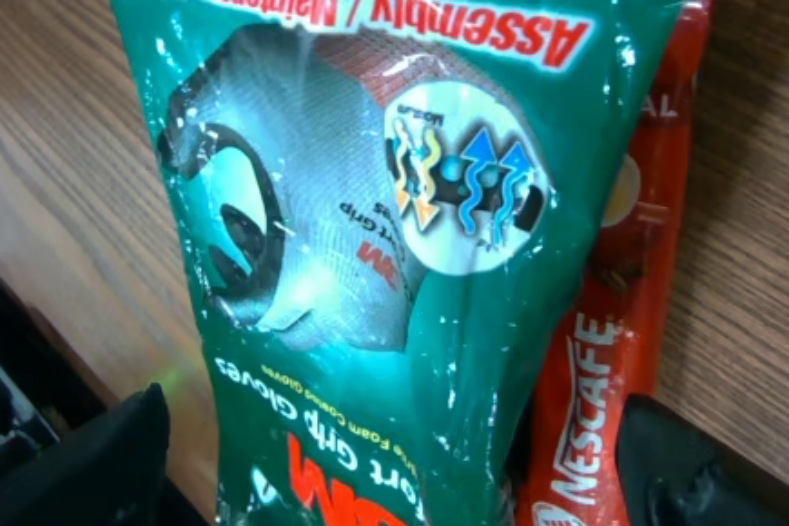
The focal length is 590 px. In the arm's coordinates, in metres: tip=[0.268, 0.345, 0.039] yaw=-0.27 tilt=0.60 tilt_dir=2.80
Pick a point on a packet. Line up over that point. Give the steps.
Packet: pixel (394, 35)
Spot straight below the gripper: (447, 363)
Offset right in the image: about -0.011 m
Offset up in the image: about 0.057 m
Image right, in the arm's axes = (cos(yaw), sin(yaw)) = (cos(-0.27), sin(-0.27)) = (0.964, -0.267)
Image up, in the arm's axes = (-sin(yaw), cos(yaw)) = (0.267, 0.964)
Move = offset right * image right + offset up * image up = -0.011 * (0.964, -0.267) + 0.057 * (0.267, 0.964) = (0.005, 0.058) m
Goal = tip + move = (0.268, 0.345) + (0.005, 0.058) = (0.273, 0.403) m
Length of the move = sqrt(0.005^2 + 0.058^2) = 0.058 m
Lined up before moving (within 0.02 m)? 0.058 >= 0.02, so no
